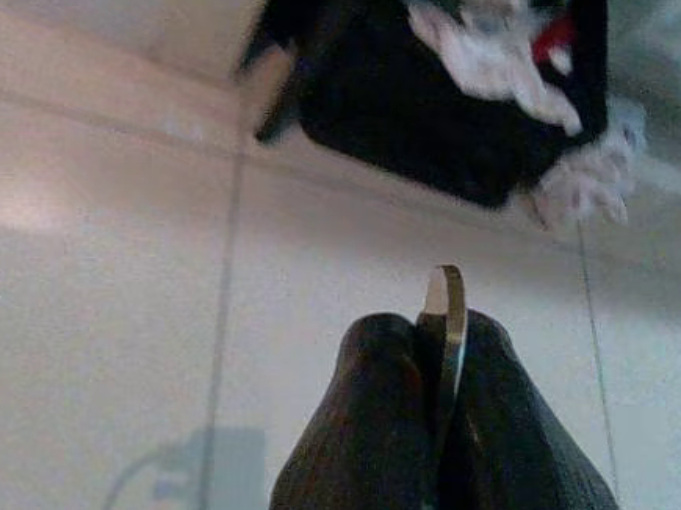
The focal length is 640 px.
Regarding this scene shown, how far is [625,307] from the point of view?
3.045ft

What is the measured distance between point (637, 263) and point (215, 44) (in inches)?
27.63

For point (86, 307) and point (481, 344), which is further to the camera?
point (86, 307)

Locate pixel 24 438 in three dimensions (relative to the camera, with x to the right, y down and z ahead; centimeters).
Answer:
(-29.2, 17.1, 59.1)

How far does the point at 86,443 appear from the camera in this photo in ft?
2.000

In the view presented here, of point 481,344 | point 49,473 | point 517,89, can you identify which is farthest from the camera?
point 517,89

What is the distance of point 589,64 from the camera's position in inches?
31.30

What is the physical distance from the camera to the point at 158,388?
653mm

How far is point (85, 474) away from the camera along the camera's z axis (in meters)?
0.598

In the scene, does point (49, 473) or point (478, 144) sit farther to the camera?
point (478, 144)

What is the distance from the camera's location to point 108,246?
690 millimetres

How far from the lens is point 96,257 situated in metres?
0.680

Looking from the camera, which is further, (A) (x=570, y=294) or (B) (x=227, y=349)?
(A) (x=570, y=294)

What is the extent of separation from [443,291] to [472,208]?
83.5cm

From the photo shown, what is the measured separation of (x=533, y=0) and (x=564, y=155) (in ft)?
0.794

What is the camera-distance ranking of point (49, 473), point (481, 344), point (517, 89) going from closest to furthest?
point (481, 344) → point (49, 473) → point (517, 89)

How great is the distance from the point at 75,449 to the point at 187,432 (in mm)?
104

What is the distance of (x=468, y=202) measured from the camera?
2.984ft

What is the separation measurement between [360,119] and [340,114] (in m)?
0.030

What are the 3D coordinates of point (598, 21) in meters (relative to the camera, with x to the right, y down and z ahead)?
(0.343, -0.310, 0.832)

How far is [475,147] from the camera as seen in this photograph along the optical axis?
90.4 centimetres

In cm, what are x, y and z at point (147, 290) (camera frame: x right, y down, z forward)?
(-20.6, 3.8, 68.8)

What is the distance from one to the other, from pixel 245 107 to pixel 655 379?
696mm
